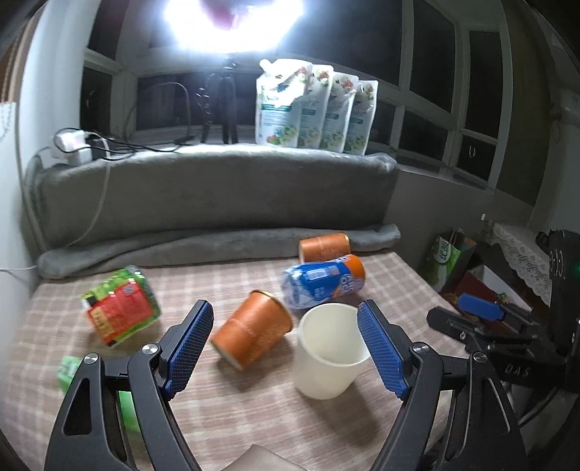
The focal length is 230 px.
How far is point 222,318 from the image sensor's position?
0.994 ft

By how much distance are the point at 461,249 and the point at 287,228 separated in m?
0.73

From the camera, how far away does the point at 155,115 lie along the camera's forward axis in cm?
88.8

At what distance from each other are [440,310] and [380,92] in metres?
1.44

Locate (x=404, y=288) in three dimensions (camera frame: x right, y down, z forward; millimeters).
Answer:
(228, 103, 402)

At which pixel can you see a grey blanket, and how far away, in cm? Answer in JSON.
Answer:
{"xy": [216, 203], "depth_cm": 40.3}

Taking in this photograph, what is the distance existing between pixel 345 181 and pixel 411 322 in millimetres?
308

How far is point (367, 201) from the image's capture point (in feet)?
1.67

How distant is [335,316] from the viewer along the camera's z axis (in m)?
0.22

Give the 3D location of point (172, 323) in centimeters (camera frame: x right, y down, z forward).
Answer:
(-16.8, 12.4, 27.6)

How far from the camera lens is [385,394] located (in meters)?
0.21

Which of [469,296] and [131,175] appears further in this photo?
[131,175]

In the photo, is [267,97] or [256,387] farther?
[267,97]

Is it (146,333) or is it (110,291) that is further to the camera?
(146,333)

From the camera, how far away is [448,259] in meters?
0.62

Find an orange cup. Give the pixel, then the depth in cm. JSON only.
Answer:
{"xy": [253, 334], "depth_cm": 22.6}

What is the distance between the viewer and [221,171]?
0.38 meters

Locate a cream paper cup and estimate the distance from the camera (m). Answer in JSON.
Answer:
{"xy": [329, 352], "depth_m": 0.242}

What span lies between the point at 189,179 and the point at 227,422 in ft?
1.22

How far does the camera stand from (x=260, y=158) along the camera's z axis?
15.33 inches
